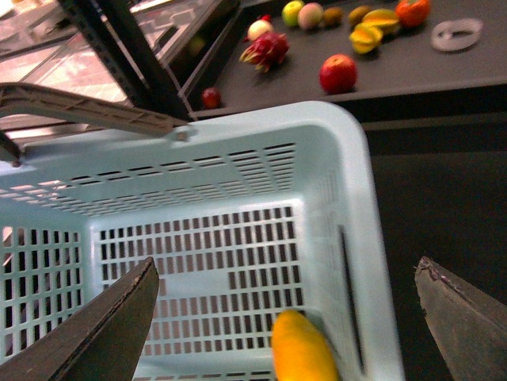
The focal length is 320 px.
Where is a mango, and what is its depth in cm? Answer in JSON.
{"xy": [301, 351], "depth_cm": 29.9}
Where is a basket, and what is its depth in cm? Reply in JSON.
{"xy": [238, 135], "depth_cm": 21.5}
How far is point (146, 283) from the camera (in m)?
0.089
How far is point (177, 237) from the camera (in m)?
0.413
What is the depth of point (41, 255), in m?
0.359
